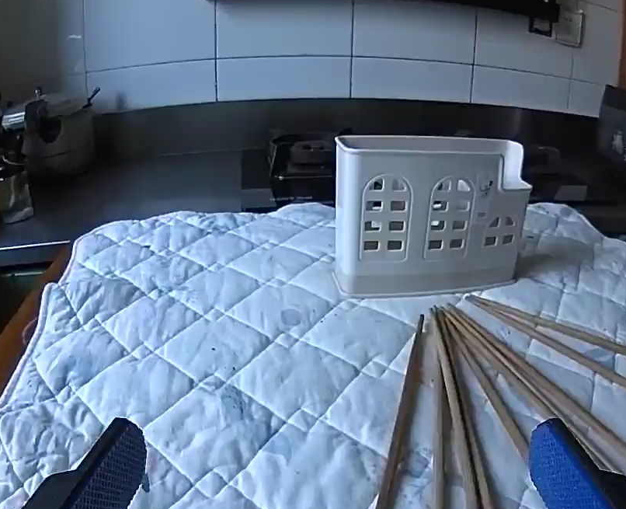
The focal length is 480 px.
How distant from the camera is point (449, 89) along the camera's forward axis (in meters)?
1.172

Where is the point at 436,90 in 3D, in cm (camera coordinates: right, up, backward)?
(31.5, 43.1, -117.0)

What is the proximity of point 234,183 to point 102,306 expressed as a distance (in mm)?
487

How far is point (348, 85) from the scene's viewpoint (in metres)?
1.140

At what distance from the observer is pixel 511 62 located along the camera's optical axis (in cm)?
115.3

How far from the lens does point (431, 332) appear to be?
1.314 feet

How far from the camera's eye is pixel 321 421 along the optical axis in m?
0.307

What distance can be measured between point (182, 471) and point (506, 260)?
36.9cm

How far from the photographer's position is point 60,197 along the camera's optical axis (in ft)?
2.773

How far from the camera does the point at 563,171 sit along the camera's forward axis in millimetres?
952

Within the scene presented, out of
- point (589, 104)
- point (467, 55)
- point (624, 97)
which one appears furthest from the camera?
point (589, 104)

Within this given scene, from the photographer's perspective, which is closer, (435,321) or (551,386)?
(551,386)

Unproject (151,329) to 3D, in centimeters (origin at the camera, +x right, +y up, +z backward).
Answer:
(-14.4, -6.5, -40.4)

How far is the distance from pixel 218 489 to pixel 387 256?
0.867 feet

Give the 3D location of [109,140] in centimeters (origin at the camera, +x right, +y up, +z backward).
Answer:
(-49.7, 28.3, -107.3)

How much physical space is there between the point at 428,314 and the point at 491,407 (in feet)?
0.419

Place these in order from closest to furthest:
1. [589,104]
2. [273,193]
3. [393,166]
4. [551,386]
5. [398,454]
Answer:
[398,454] → [551,386] → [393,166] → [273,193] → [589,104]

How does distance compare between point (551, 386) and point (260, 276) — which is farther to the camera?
point (260, 276)

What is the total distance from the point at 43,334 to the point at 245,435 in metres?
0.241

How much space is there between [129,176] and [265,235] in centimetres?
51.2

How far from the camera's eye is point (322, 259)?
530 millimetres

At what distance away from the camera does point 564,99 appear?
1.210 metres

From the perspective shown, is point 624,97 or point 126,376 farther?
point 624,97
